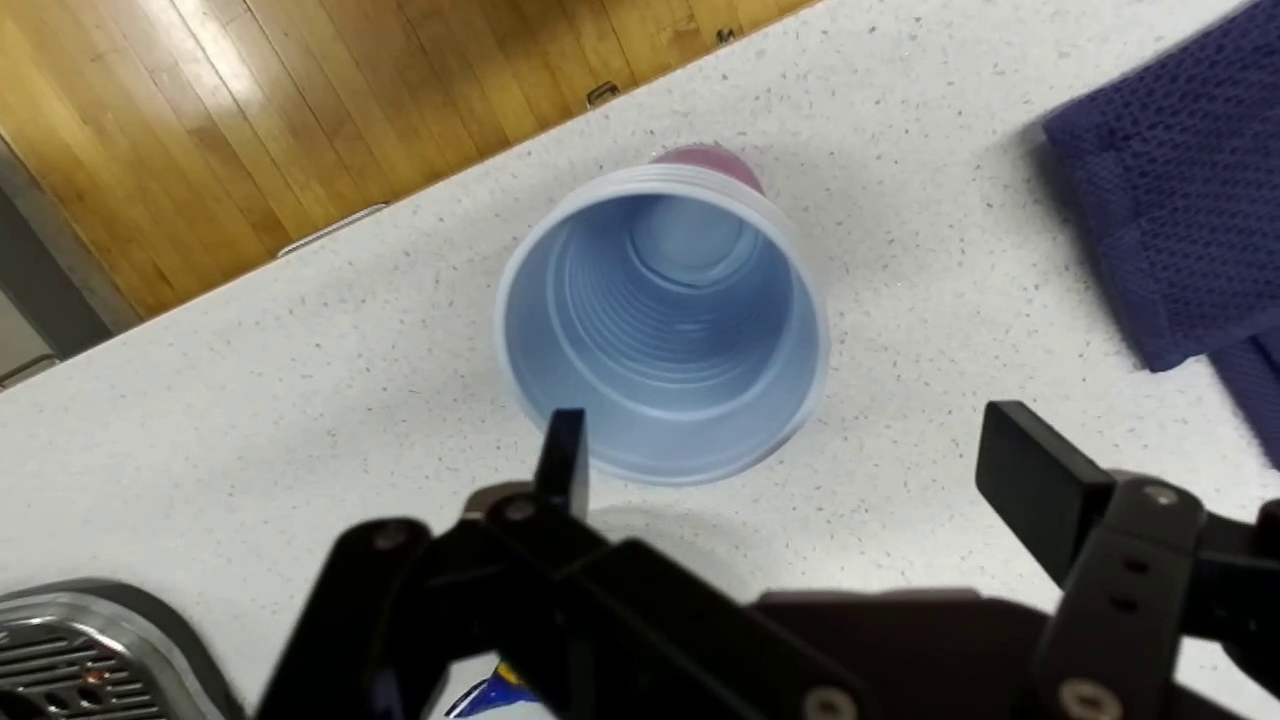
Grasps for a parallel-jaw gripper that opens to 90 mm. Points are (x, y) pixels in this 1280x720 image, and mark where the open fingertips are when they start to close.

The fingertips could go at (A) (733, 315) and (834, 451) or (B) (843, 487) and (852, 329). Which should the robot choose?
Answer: A

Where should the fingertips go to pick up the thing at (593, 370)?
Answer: [[674, 106], [676, 233]]

